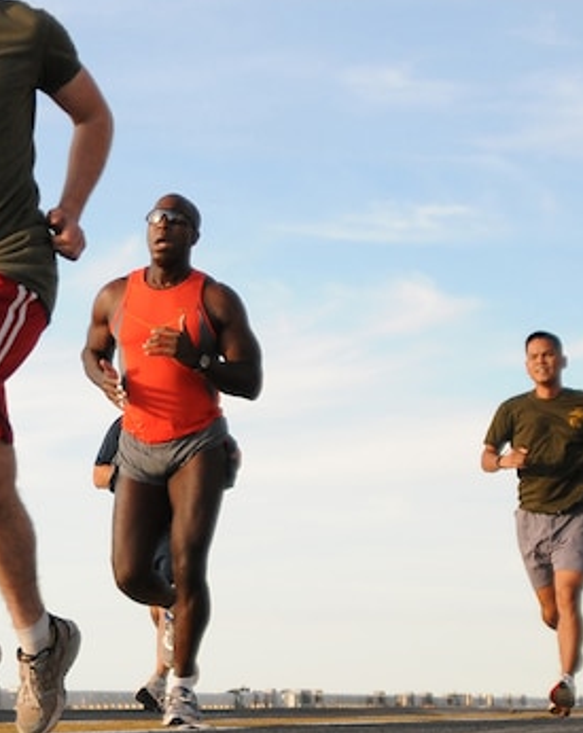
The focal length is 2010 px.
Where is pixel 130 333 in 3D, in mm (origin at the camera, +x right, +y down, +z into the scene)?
(-618, -126, 7758)

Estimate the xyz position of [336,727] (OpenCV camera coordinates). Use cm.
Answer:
(16, 133, 739)

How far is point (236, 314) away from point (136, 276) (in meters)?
0.58

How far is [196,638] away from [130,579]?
0.78m

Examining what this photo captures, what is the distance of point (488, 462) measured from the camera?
1132cm

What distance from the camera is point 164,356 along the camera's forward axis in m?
7.62

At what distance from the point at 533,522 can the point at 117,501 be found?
415 cm

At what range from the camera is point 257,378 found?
7325 millimetres

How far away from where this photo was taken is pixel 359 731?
22.2ft

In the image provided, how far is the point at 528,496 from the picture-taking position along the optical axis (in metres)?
11.4

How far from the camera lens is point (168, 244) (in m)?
7.69

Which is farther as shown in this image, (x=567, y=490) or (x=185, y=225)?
(x=567, y=490)

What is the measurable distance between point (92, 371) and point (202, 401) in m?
0.87

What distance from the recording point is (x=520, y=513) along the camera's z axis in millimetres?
11490

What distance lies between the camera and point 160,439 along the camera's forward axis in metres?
7.46

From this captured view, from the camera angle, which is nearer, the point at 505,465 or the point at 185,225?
the point at 185,225

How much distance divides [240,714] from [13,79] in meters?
5.70

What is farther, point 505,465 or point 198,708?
point 505,465

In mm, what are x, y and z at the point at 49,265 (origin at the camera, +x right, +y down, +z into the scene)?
(-625, -260, 5237)

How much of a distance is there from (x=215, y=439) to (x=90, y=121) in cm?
215

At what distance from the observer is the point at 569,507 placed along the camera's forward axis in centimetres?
1121
